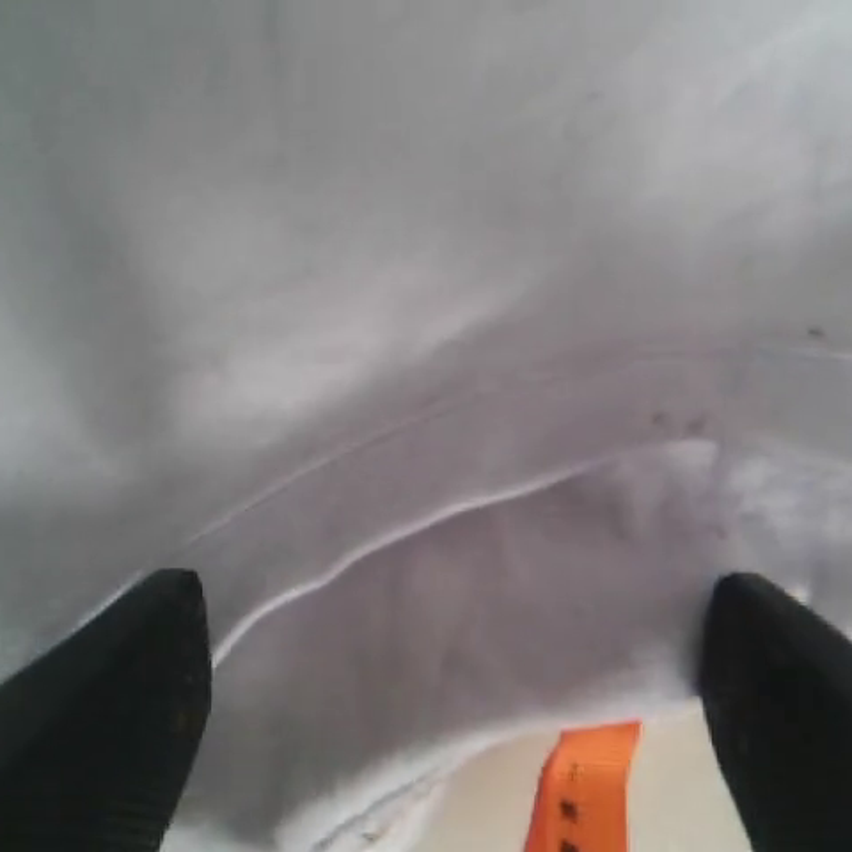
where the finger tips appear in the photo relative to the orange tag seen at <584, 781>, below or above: Above
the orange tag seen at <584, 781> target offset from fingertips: Right: 0.020 m, down: 0.030 m and forward: 0.003 m
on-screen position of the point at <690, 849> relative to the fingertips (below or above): Below
